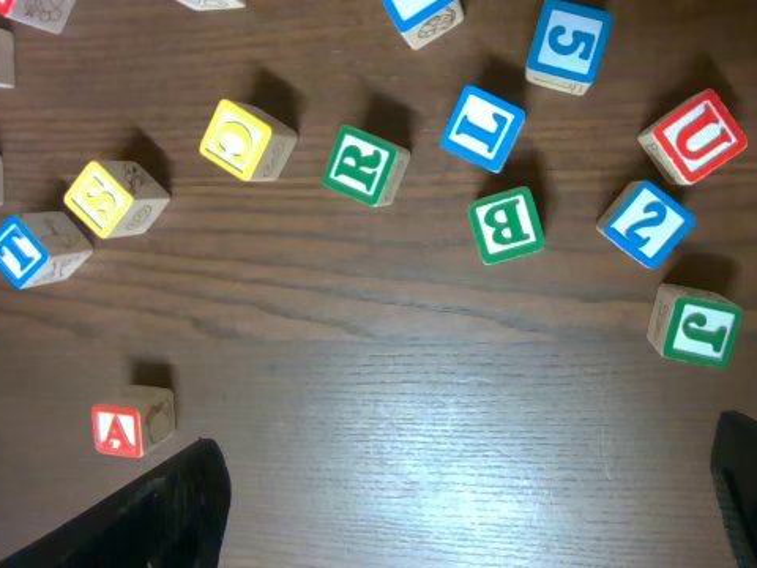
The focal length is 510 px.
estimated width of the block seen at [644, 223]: 1.3 inches.
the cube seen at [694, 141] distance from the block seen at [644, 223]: 1.6 inches.
